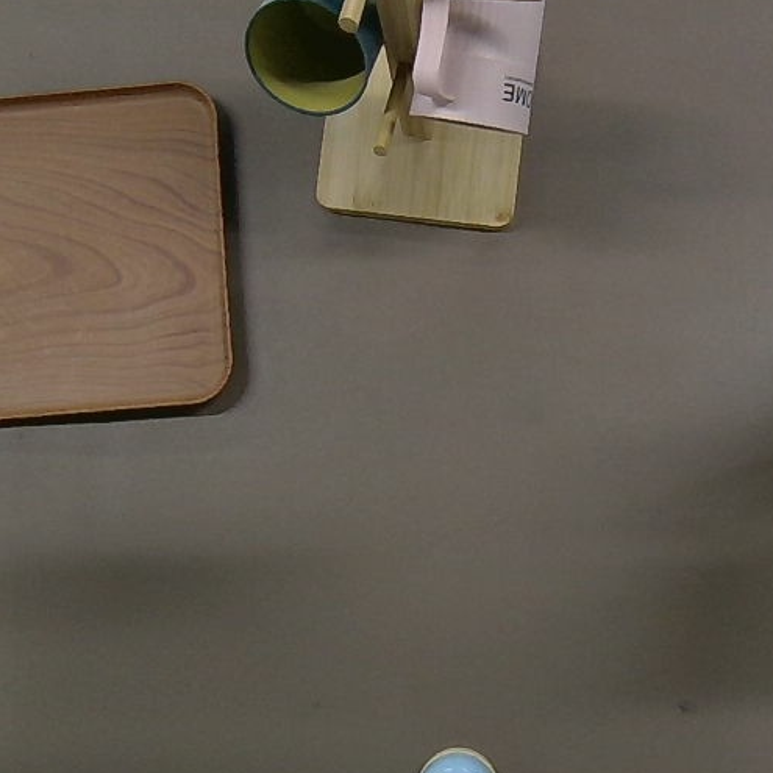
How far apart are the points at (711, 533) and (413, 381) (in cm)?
26.7
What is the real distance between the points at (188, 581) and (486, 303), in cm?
32.5
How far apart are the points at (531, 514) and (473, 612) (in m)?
0.09
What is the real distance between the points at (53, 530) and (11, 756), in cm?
17.5
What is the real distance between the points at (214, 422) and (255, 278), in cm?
12.2
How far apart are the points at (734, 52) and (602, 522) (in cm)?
40.5
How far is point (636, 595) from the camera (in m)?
0.85
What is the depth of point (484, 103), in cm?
69.1
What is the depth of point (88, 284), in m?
0.85
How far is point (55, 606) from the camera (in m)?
0.84
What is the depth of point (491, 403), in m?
0.86
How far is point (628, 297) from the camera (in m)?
0.87
